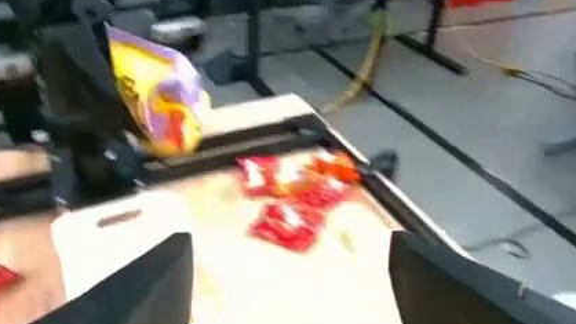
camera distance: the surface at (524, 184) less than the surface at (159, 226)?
No

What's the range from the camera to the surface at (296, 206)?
23.8 inches

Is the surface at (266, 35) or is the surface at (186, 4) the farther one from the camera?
The surface at (266, 35)

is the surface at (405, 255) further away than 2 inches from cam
Yes

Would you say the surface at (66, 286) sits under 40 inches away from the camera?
Yes

